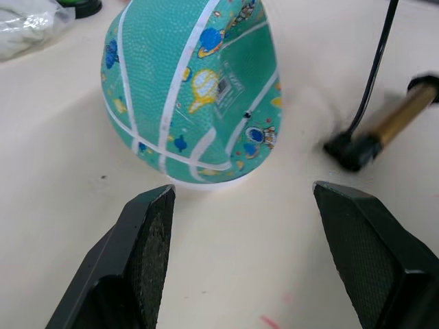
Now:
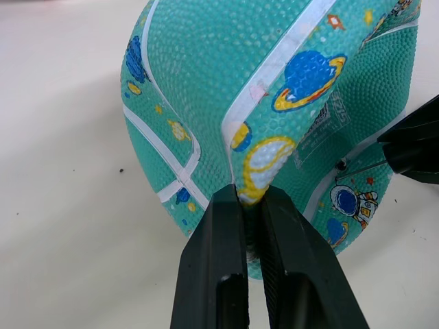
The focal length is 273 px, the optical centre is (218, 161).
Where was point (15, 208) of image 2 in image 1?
[10, 237]
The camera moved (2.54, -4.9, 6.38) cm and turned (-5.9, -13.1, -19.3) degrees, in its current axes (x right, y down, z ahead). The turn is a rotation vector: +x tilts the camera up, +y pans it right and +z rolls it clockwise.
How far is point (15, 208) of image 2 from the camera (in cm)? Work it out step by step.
Same point in image 1: (10, 237)
Lens distortion: small
Without the rotation = (10, 237) rotated by (5.9, 13.1, 19.3) degrees = (89, 147)
Parallax in x = 89 − 15 = 74 px
Pixels from centre = 89 − 218 = -129 px
Depth = (focal length × move right − pixels from centre × move ahead) ÷ parallax = (273 × 2.54 − (-129) × 6.38) ÷ 74 = (693.42 − (-823.02)) ÷ 74 = 1516.44 ÷ 74 = 20.5 cm
